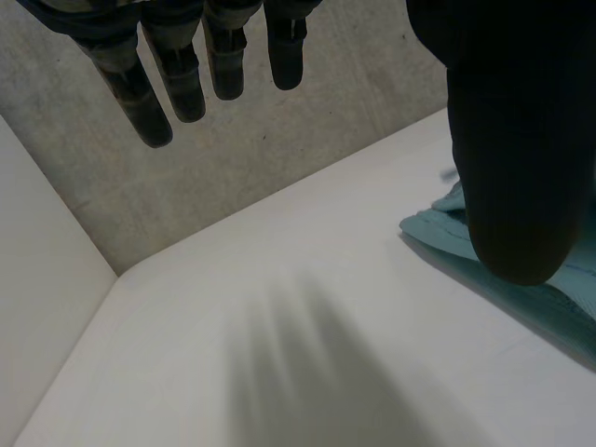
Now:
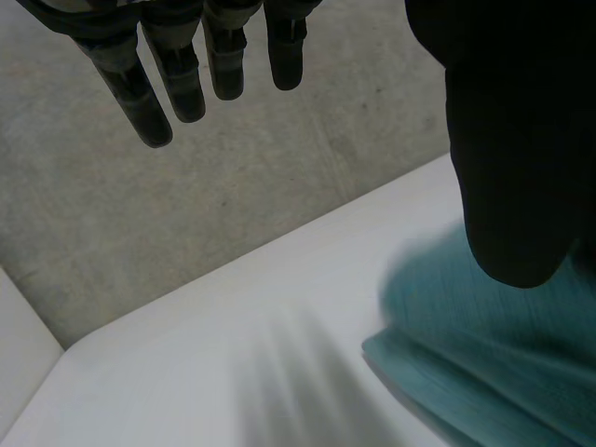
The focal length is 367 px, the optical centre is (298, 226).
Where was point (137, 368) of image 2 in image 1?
[195, 278]
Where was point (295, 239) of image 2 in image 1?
[335, 171]
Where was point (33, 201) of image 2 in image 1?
[84, 133]
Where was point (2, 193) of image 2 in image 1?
[56, 124]
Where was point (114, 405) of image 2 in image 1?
[180, 305]
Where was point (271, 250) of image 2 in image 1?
[311, 182]
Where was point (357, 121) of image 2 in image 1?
[395, 53]
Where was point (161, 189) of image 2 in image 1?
[204, 122]
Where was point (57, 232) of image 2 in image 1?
[107, 163]
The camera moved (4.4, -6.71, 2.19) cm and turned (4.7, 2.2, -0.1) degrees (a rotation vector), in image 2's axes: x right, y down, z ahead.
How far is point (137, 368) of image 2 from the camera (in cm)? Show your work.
Same point in image 1: (195, 278)
Lens distortion: small
Corrected for the turn = (195, 278) rotated by (-4.7, -2.2, 0.1) degrees = (178, 310)
Disparity in y = 310 - 368 = -58 px
Pixels from centre = 310 - 226 = 84 px
Depth = (focal length * move down - pixels from centre * move ahead) / disparity = (367 * (-6.71) - 84 * 2.19) / (-58) = (-2462.57 - 183.96) / (-58) = -2646.53 / (-58) = 45.6 cm
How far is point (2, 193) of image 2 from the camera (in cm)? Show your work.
Same point in image 1: (56, 124)
Lens distortion: small
Corrected for the turn = (56, 124) rotated by (-4.7, -2.2, 0.1) degrees = (40, 153)
Disparity in y = 153 - 193 = -40 px
Pixels from centre = 153 - 226 = -73 px
Depth = (focal length * move down - pixels from centre * move ahead) / disparity = (367 * (-6.71) - (-73) * 2.19) / (-40) = (-2462.57 - (-159.87)) / (-40) = -2302.7 / (-40) = 57.6 cm
